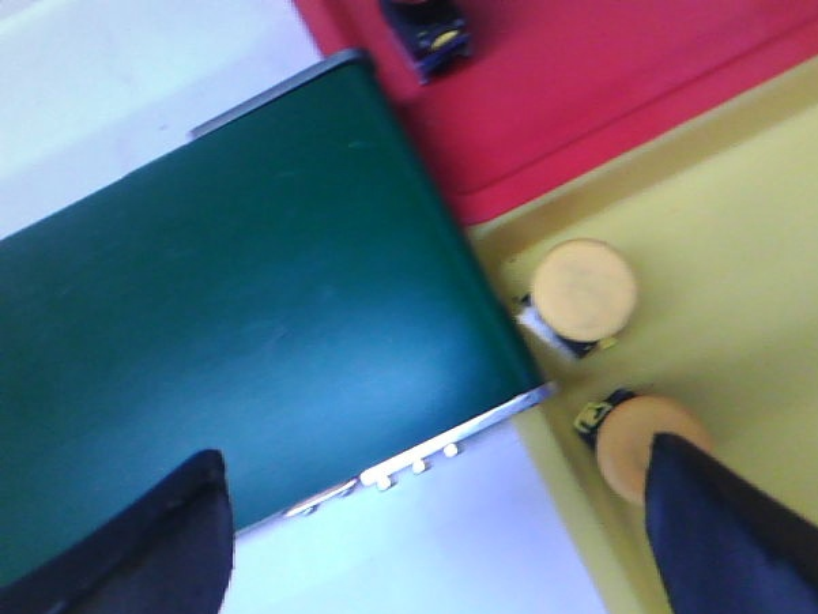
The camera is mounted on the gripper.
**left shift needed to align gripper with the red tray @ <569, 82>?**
nope

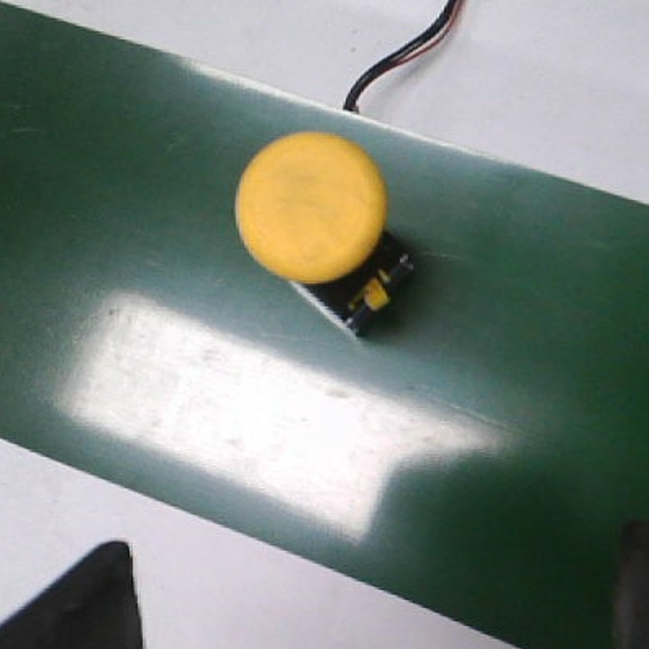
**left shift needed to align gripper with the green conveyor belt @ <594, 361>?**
nope

